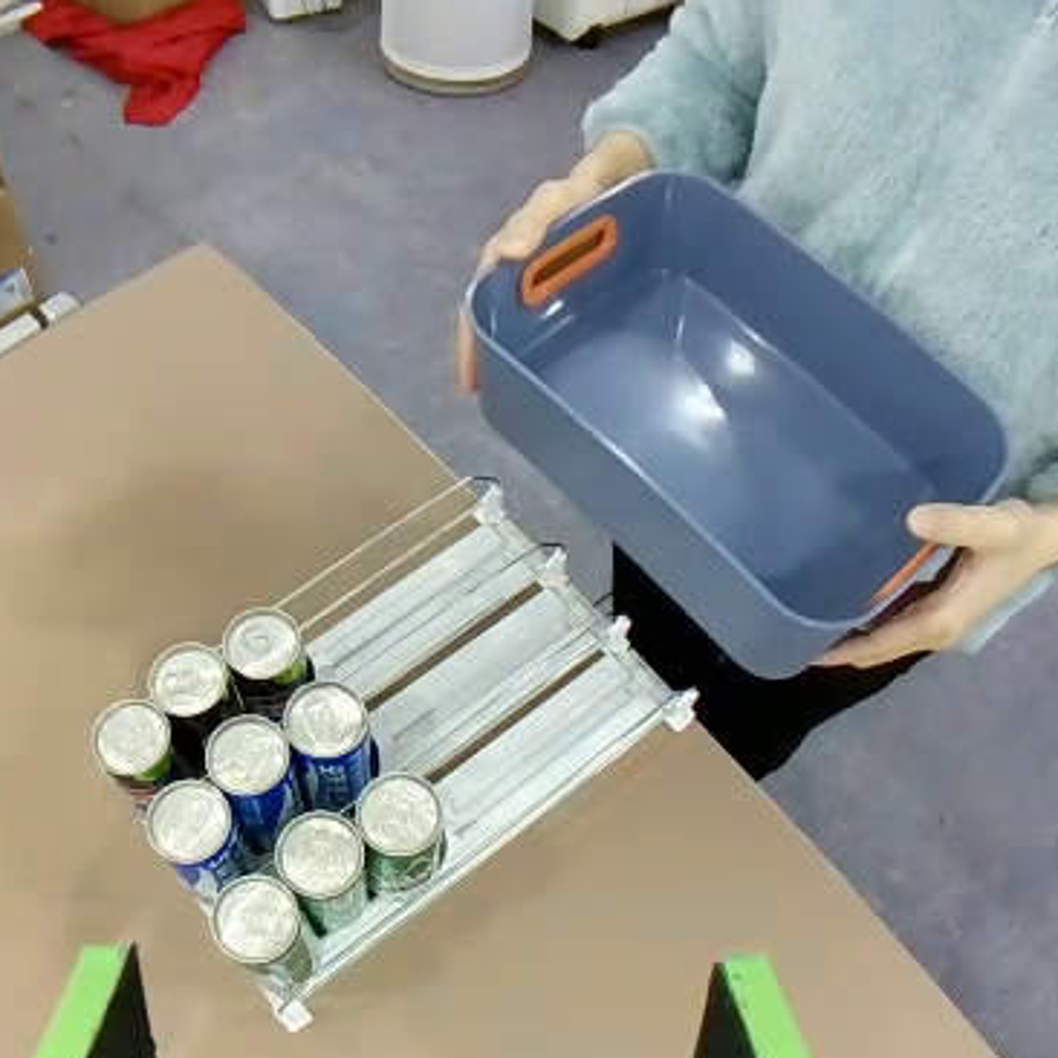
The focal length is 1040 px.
Does moving the blue can at 328,721 to the image centre require decreasing its x-coordinate?
No.
In which direction, right or left, would the blue can at 328,721 travel across the frame if it were taken away from the middle?
Left.
